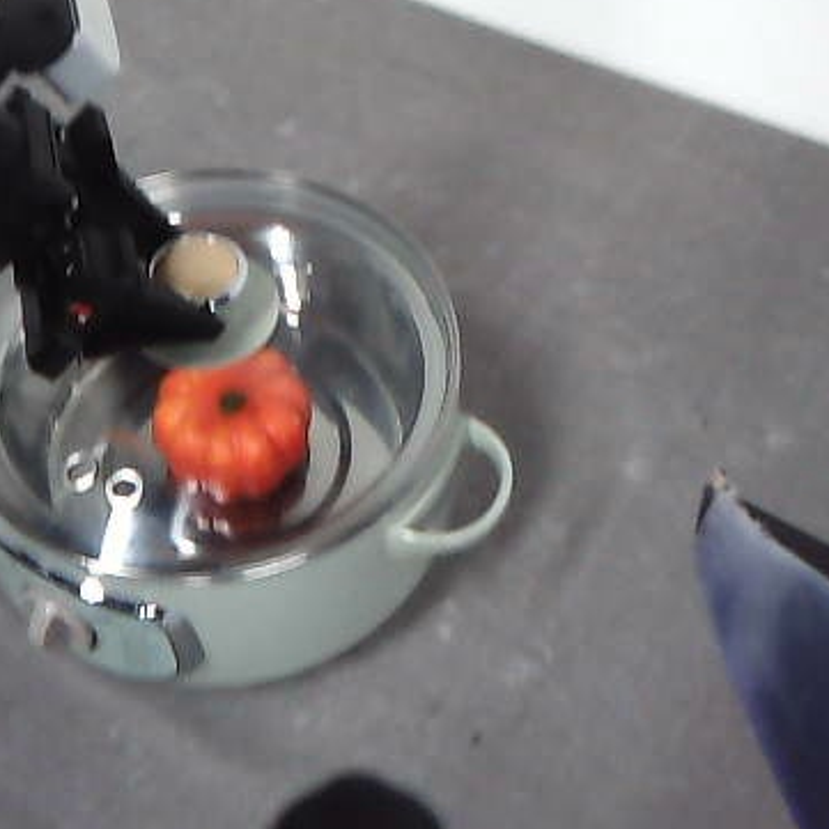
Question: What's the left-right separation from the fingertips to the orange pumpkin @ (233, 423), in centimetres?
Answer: 5 centimetres to the left

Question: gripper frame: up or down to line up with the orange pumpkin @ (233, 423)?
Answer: Down

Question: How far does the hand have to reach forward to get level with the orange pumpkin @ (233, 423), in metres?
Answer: About 0.34 metres

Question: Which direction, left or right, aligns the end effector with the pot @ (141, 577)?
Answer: Left

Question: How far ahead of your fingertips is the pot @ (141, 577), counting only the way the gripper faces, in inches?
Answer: About 9 inches

